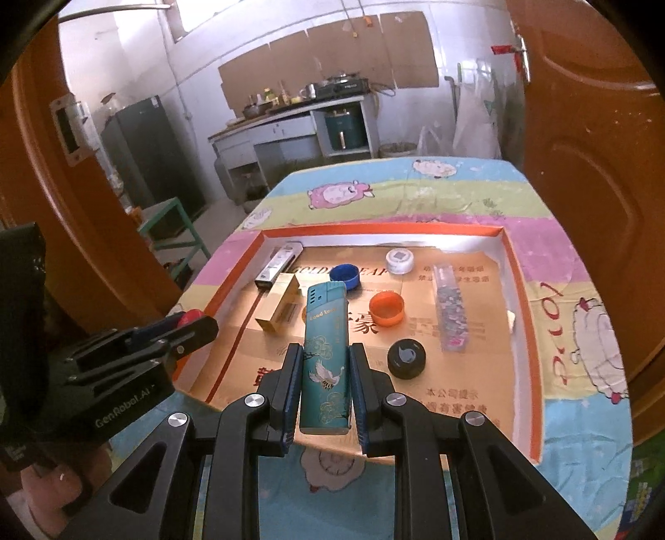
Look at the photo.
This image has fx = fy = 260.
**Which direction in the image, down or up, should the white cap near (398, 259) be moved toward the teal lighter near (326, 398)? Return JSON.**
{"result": "down"}

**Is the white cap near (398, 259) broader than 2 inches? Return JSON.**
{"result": false}

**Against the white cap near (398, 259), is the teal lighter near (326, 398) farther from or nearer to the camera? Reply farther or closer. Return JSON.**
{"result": "closer"}

